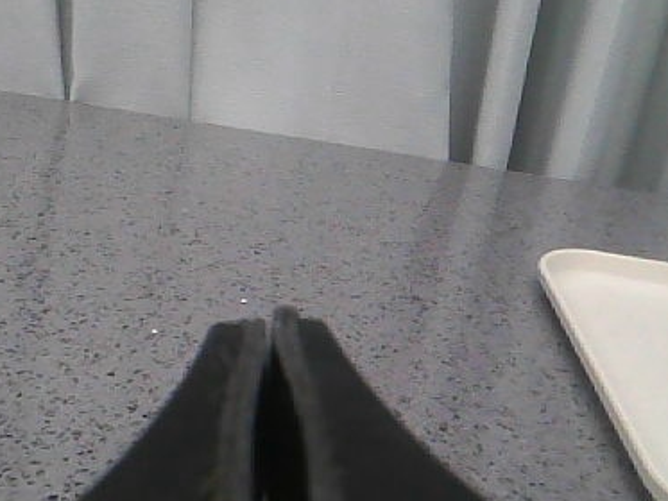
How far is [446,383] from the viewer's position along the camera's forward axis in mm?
344

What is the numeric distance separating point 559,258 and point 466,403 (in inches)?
5.95

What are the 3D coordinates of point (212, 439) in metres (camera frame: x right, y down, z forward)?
(-0.012, 0.018, 0.086)

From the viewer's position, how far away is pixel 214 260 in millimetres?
410

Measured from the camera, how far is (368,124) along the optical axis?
2.079 feet

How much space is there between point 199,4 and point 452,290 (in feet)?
1.008

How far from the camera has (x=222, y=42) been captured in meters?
0.619

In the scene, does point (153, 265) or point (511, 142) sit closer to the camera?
point (153, 265)

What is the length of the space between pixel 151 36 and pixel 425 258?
27.1cm

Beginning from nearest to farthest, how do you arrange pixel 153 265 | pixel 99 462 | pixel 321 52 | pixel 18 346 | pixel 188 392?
pixel 188 392 < pixel 99 462 < pixel 18 346 < pixel 153 265 < pixel 321 52

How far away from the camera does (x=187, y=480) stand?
0.078 m

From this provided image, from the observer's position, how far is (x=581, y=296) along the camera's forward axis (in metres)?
0.439

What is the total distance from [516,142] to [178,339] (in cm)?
40.5

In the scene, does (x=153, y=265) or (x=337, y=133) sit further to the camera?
(x=337, y=133)

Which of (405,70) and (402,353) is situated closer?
(402,353)

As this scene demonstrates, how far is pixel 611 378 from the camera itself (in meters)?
0.366

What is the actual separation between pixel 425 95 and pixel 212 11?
0.538 ft

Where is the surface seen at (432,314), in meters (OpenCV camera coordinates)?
(0.043, 0.028, 0.398)

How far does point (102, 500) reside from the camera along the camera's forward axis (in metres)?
0.074

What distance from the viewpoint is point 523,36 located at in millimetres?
618

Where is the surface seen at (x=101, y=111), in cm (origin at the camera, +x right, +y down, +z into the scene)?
(-16.5, -9.8, 60.6)

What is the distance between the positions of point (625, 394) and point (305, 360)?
27.9 cm

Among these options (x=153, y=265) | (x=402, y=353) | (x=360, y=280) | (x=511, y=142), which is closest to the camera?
(x=402, y=353)
